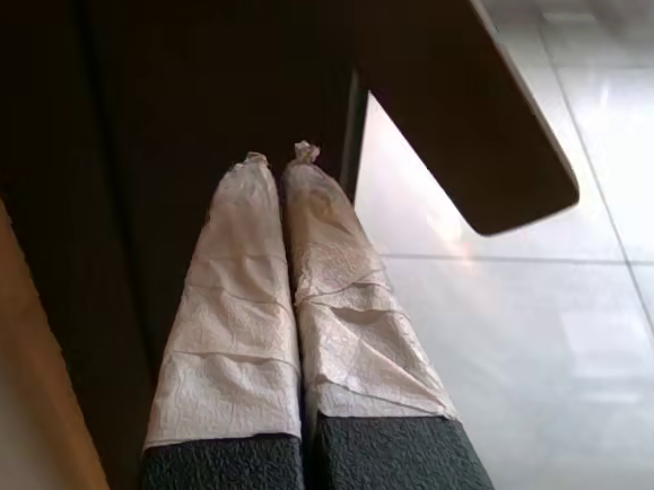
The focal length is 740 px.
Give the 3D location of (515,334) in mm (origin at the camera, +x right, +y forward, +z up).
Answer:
(321, 1354, -157)

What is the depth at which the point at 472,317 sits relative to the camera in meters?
1.37

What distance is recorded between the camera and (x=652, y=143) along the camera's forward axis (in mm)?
1697

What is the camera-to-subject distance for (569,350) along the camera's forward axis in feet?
4.40

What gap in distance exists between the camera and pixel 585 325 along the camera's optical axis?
54.19 inches

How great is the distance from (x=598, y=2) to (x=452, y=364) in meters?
1.21

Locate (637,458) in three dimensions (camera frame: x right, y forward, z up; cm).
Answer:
(47.1, 122.5, -33.1)

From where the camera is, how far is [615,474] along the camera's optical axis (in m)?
1.20

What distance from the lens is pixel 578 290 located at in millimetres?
1428

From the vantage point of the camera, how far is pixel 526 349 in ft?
4.38

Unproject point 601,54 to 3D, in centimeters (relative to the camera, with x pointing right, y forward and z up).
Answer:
(65.5, 188.8, 46.5)

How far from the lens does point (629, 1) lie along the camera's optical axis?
6.641 ft

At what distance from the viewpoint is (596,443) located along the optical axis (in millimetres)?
1235
